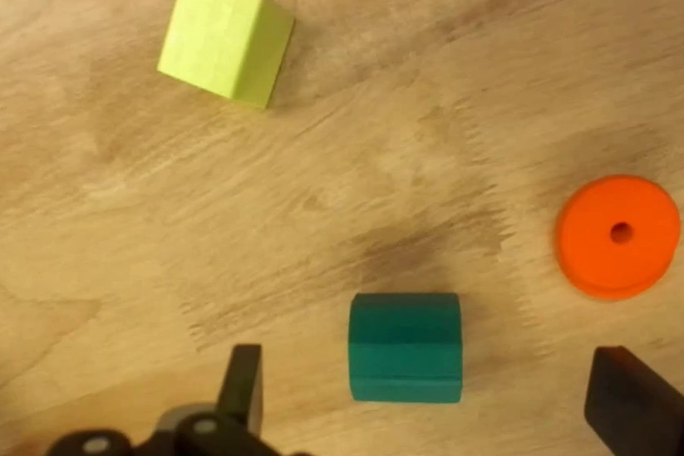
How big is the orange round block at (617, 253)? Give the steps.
Actual size ≈ 4.3 cm
Endpoints: (617, 175), (617, 299)
Apparent size = 299 - 175 = 124 px
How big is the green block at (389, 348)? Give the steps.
Actual size ≈ 3.7 cm
Endpoints: (348, 348), (461, 348)
Apparent size = 461 - 348 = 113 px
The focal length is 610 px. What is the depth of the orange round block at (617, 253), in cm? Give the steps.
Distance = focal length * actual size / apparent size = 610 * 4.3 / 124 = 21.2 cm
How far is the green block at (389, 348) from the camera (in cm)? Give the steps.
Distance = focal length * actual size / apparent size = 610 * 3.7 / 113 = 20.0 cm
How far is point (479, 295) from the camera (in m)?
0.232
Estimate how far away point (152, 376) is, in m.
0.268
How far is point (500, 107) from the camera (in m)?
0.215
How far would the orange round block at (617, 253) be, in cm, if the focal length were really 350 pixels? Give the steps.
Distance = focal length * actual size / apparent size = 350 * 4.3 / 124 = 12.1 cm
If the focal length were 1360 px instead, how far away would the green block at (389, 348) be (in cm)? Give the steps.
Distance = focal length * actual size / apparent size = 1360 * 3.7 / 113 = 44.5 cm
